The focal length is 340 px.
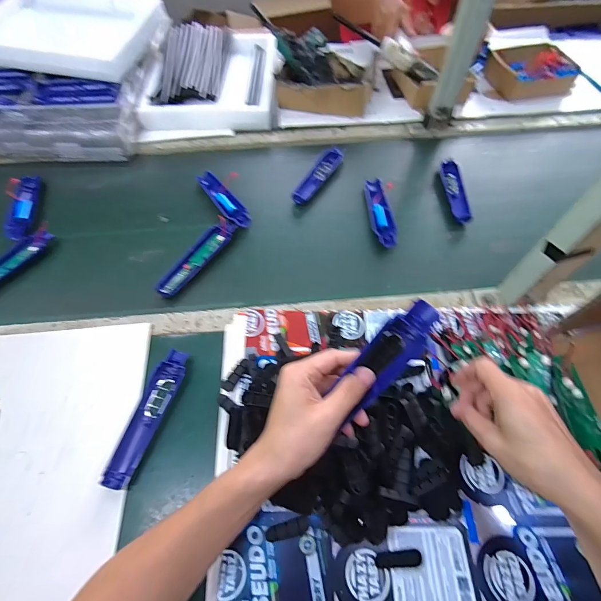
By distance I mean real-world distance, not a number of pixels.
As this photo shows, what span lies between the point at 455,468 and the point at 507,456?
117mm

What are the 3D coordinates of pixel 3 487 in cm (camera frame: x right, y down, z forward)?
(-35.1, 22.1, 40.1)

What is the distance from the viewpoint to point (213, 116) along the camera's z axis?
744 mm

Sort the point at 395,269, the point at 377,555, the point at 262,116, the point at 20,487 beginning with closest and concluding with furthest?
1. the point at 377,555
2. the point at 20,487
3. the point at 395,269
4. the point at 262,116

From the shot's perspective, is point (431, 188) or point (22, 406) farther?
point (431, 188)

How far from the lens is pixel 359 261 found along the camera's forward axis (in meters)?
0.608

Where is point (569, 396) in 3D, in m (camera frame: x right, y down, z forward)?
(0.307, 0.110, 0.387)

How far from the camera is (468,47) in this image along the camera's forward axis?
1.995 feet

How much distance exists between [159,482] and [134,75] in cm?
84.0

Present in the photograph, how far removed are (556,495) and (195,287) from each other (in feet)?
1.687

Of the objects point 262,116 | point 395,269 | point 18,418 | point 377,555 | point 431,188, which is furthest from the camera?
point 262,116

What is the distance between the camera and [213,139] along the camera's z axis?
754mm

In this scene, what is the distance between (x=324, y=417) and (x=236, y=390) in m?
0.192

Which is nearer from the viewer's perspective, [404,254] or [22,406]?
[22,406]

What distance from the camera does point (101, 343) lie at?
49.6 centimetres

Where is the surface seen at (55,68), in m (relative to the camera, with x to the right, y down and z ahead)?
(-0.543, -0.514, 0.749)

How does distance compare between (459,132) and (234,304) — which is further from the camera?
(459,132)

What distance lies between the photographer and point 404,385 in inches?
17.44

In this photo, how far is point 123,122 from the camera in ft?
2.346

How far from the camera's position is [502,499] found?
1.259 feet

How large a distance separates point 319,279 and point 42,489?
1.558 feet

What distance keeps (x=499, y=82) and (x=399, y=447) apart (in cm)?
89.6

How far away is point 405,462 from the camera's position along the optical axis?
1.236 feet
